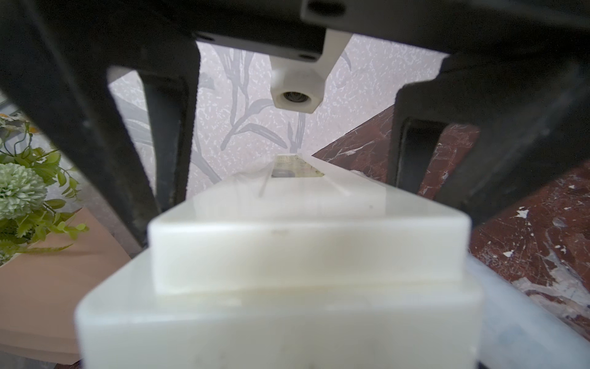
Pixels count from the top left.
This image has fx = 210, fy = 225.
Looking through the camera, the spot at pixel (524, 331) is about 10.9 cm away.
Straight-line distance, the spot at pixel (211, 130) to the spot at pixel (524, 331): 55.6 cm.
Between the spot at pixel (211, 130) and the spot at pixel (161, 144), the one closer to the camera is the spot at pixel (161, 144).
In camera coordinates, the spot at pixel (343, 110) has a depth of 57.5 cm.
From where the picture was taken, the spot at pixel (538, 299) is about 15.4 cm away.
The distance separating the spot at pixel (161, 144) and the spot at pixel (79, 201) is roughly 41.7 cm.
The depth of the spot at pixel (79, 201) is 35.4 cm.
